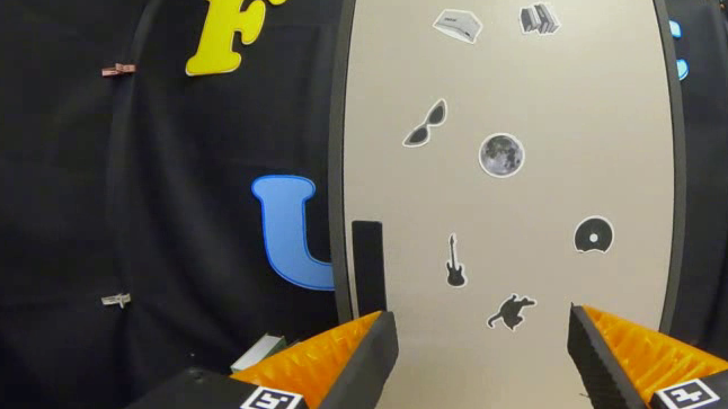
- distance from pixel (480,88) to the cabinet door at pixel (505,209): 14 centimeters
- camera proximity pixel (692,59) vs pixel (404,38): pixel (404,38)
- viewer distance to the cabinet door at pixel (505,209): 33 centimeters
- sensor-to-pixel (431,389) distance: 38 centimeters
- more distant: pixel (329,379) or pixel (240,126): pixel (240,126)
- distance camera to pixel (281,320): 87 centimeters
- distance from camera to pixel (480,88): 33 centimeters
